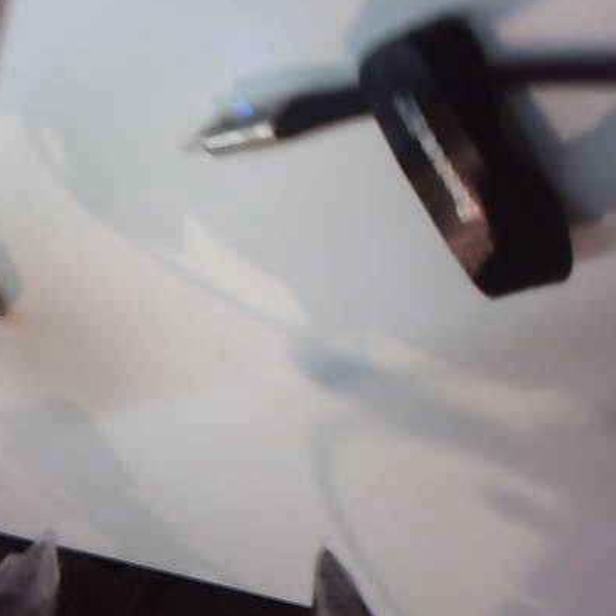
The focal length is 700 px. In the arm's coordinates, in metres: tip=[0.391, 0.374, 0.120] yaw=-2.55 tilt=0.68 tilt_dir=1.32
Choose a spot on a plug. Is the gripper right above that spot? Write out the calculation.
Plug: pixel (276, 120)
Going straight down, the gripper lands at: (413, 206)
Error right in the image ≈ -0.027 m
Error up in the image ≈ 0.013 m
Image right, in the arm's axes = (cos(yaw), sin(yaw)) = (cos(-2.55), sin(-2.55)) = (-0.830, -0.558)
Image up, in the arm's axes = (-sin(yaw), cos(yaw)) = (0.558, -0.830)
Move = error right · image right + error up · image up = -0.027 · (-0.830, -0.558) + 0.013 · (0.558, -0.830) = (0.030, 0.004) m
Goal = tip + move = (0.391, 0.374) + (0.030, 0.004) = (0.421, 0.378) m
Distance to move = √(0.030² + 0.004²) = 0.030 m
Lined up (within 0.02 m)? 0.030 ≥ 0.02, so no
